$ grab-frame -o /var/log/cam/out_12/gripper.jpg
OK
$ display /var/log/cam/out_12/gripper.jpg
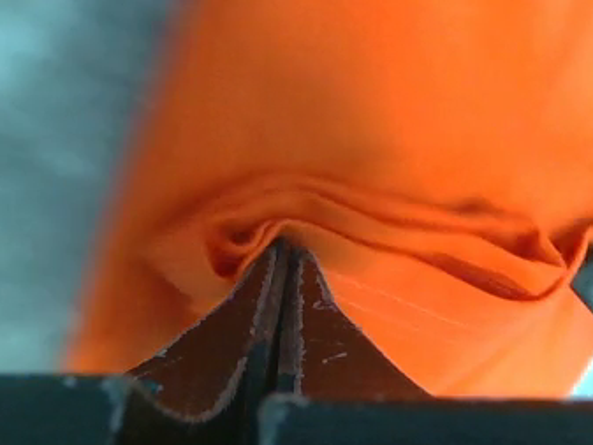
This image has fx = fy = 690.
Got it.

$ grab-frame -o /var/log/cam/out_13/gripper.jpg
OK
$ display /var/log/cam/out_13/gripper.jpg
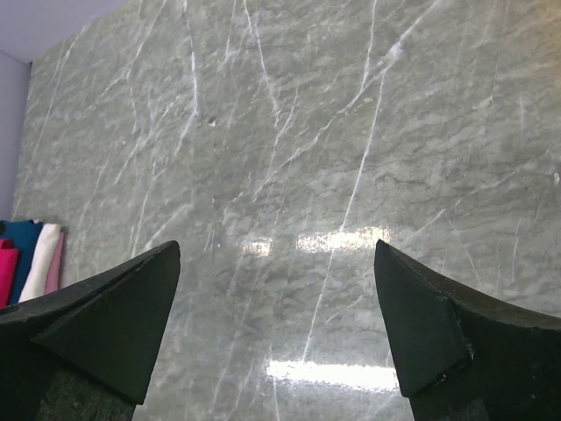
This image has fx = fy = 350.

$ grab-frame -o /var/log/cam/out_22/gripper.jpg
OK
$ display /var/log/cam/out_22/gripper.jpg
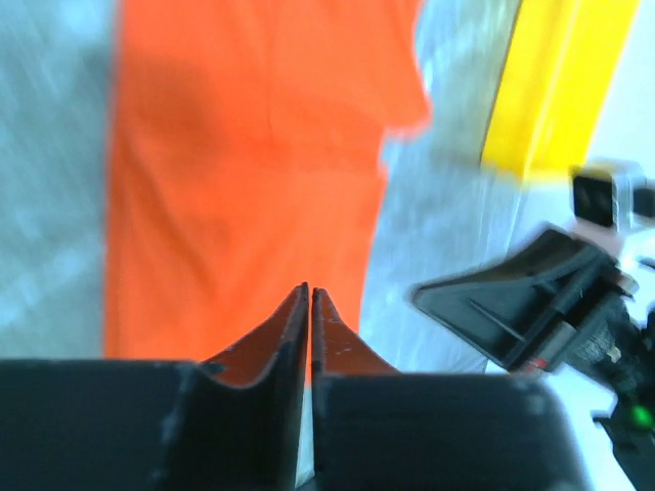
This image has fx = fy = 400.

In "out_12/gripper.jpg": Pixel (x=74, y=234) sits 13 centimeters from the camera.
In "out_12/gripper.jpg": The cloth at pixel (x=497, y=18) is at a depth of 14 centimeters.
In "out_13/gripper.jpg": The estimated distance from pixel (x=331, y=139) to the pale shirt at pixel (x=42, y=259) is 48 centimeters.
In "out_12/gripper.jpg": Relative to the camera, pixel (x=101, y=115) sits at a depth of 12 centimeters.
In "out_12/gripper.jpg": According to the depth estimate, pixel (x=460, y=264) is 18 centimeters from the camera.
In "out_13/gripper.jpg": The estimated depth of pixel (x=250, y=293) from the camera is 37 centimeters.
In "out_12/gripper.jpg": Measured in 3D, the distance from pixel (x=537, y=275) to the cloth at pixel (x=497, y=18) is 8 centimeters.
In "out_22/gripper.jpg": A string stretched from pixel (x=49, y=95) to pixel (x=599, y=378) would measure 37 centimeters.
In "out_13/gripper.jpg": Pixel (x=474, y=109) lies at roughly 30 centimeters from the camera.
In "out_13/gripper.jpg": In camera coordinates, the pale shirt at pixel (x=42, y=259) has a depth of 53 centimeters.
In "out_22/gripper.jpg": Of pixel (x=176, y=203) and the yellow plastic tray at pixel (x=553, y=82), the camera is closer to pixel (x=176, y=203).
